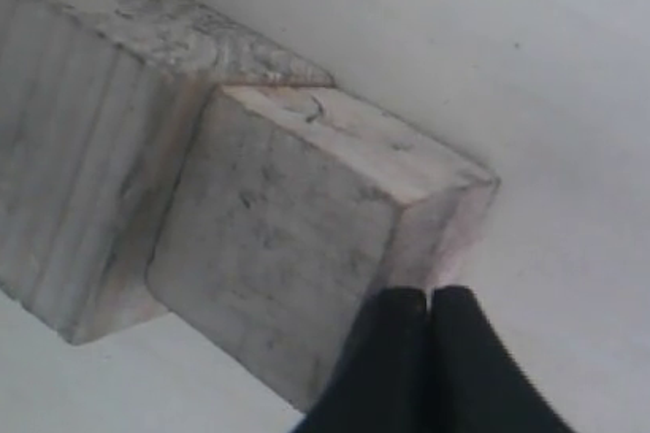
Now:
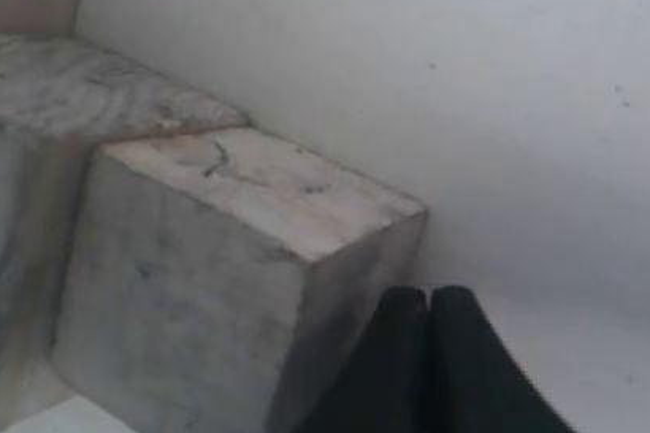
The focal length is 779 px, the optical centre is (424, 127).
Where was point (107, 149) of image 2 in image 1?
[225, 90]
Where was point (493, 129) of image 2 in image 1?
[567, 108]
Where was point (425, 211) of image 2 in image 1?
[496, 180]
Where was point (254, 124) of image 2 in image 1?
[339, 86]
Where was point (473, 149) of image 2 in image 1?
[545, 126]
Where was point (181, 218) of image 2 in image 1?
[288, 156]
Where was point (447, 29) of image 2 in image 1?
[533, 12]
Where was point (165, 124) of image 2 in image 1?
[270, 75]
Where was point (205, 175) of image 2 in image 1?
[307, 121]
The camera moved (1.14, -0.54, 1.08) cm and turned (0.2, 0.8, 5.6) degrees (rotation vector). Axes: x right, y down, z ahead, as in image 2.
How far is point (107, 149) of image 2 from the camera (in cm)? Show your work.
In image 1: (225, 90)
Lens distortion: small
Corrected for the turn = (225, 90) rotated by (-0.2, -0.8, -5.6) degrees = (211, 113)
Parallax in x = 211 - 107 = 104 px
Pixels from centre = 211 - 424 = -213 px
Depth = (focal length · move right - pixels from centre · move ahead) / parallax = (779 · 1.14 - (-213) · 1.08) / 104 = (888.06 - (-230.04)) / 104 = 1118.1 / 104 = 10.8 cm
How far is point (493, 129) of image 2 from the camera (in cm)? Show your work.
In image 1: (567, 108)
Lens distortion: small
Corrected for the turn = (567, 108) rotated by (-0.2, -0.8, -5.6) degrees = (553, 97)
Parallax in x = 553 - 493 = 60 px
Pixels from centre = 553 - 424 = 129 px
Depth = (focal length · move right - pixels from centre · move ahead) / parallax = (779 · 1.14 - 129 · 1.08) / 60 = (888.06 - 139.32) / 60 = 748.74 / 60 = 12.5 cm
